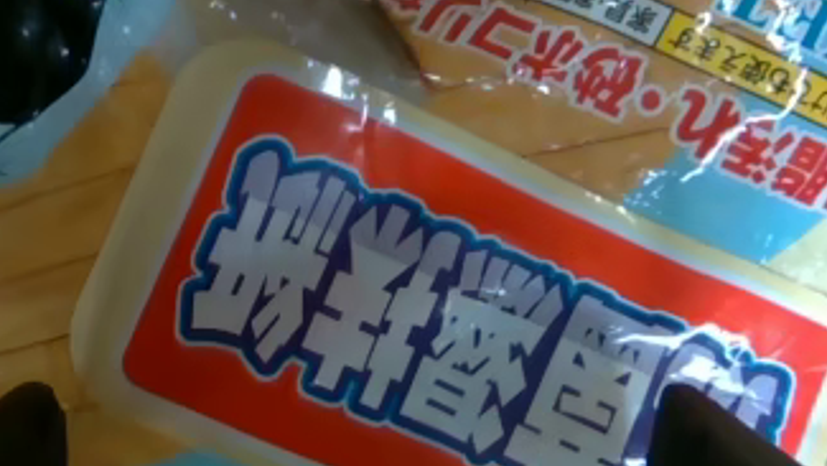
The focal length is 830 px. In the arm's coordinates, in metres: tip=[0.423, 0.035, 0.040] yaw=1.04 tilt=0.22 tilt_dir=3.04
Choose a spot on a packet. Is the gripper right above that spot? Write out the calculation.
Packet: pixel (393, 151)
Spot straight below the gripper: (340, 396)
Gap right in the picture ~ 0.006 m
Gap up in the picture ~ 0.030 m
Picture right, in the arm's axes = (cos(yaw), sin(yaw)) = (cos(1.04), sin(1.04)) = (0.506, 0.862)
Picture up, in the arm's axes = (-sin(yaw), cos(yaw)) = (-0.862, 0.506)
Move = gap right * picture right + gap up * picture up = 0.006 * (0.506, 0.862) + 0.030 * (-0.862, 0.506) = (-0.023, 0.020) m
New position = tip + move = (0.423, 0.035) + (-0.023, 0.020) = (0.400, 0.055) m
Length of the move = sqrt((-0.023)**2 + 0.020**2) = 0.030 m
Lined up (within 0.02 m)? 0.030 >= 0.02, so no
